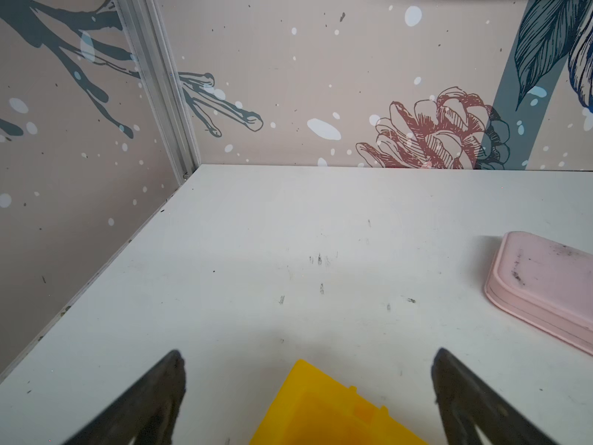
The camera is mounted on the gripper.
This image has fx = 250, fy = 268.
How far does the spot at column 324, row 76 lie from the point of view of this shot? 0.407 m
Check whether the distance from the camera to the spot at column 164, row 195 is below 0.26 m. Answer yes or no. no
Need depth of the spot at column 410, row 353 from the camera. 0.196 m
